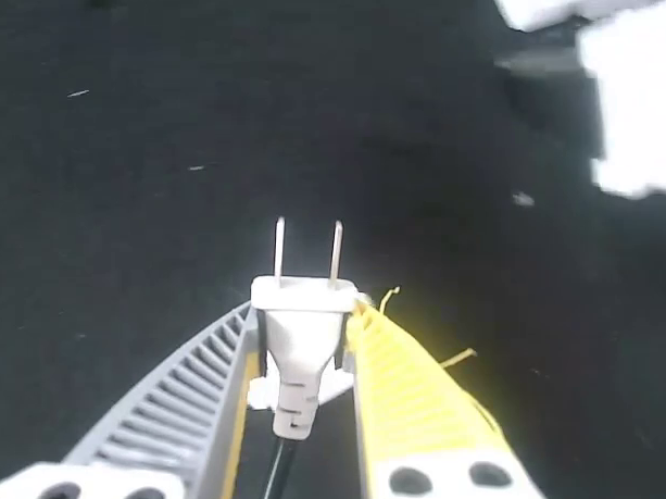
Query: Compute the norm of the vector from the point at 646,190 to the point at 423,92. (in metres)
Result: 0.113
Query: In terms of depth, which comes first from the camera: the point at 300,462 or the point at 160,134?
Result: point at 300,462
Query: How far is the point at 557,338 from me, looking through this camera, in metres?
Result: 0.212
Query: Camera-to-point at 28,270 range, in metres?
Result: 0.208
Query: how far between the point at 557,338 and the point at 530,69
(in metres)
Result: 0.133
